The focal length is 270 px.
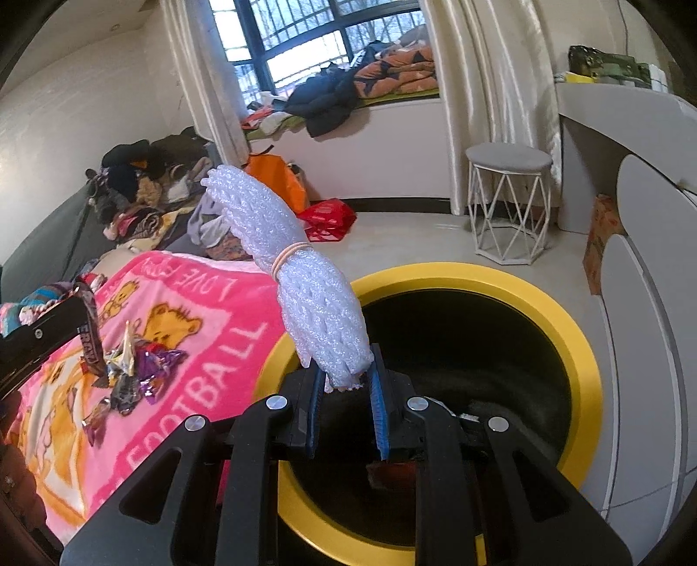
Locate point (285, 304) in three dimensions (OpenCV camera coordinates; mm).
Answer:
(-27, 9, 118)

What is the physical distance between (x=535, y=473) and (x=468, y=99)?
1200mm

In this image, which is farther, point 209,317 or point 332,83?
point 332,83

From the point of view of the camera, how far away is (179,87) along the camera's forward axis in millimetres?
1358

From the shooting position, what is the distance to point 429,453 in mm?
55

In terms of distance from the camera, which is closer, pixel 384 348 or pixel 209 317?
pixel 384 348

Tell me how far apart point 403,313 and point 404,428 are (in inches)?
8.21

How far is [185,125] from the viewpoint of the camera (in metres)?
1.572

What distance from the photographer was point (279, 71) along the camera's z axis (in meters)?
1.832

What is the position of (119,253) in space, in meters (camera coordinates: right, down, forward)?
(-1.388, -0.196, 1.180)

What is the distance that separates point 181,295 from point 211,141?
170.9cm

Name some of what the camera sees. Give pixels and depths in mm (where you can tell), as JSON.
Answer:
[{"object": "white dresser", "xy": [631, 144]}, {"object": "yellow trash bin", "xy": [562, 330], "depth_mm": 160}, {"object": "grey round stool", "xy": [507, 204], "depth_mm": 1091}]

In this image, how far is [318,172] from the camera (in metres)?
1.580

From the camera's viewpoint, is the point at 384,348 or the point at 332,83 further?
the point at 332,83

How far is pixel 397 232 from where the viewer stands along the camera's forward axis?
136.8 centimetres

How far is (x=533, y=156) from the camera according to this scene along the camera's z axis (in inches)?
28.33

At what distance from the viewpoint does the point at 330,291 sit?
114 millimetres

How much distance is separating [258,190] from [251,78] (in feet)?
8.827
